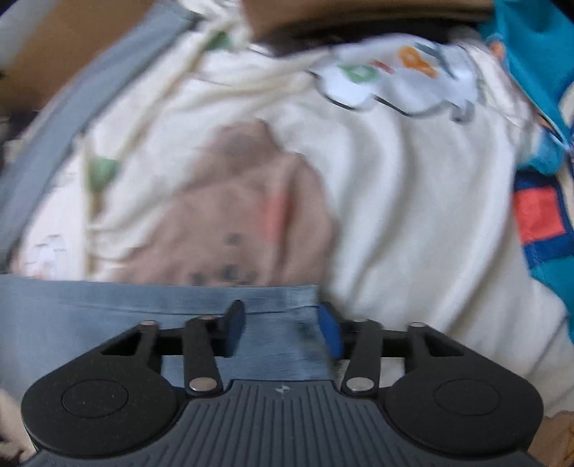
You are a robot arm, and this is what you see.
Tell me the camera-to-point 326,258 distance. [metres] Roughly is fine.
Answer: 0.17
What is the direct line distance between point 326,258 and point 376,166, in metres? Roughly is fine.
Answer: 0.07
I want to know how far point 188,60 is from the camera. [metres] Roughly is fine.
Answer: 0.25
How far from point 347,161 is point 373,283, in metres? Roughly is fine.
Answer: 0.09
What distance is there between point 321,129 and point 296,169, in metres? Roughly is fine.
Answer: 0.04
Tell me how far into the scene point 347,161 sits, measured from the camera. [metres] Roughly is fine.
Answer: 0.18
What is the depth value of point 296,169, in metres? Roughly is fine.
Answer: 0.19
